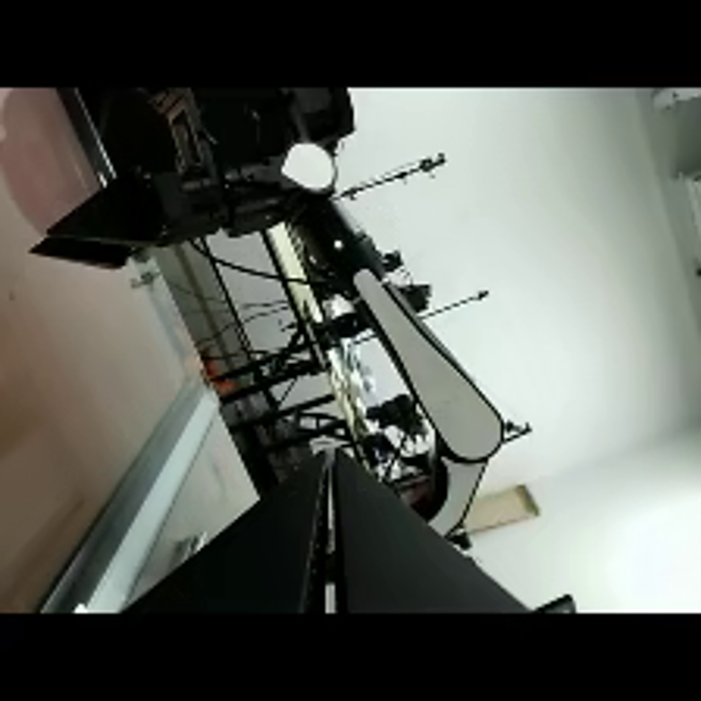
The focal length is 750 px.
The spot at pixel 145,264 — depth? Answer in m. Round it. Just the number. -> 1.15
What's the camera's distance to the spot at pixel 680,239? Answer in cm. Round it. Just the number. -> 441
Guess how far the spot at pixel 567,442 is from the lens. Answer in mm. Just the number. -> 4895
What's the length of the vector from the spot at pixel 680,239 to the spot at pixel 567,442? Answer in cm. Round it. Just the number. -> 143
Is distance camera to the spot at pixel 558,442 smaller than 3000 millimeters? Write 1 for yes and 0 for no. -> 0
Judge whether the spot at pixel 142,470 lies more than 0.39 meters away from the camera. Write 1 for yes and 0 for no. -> 1
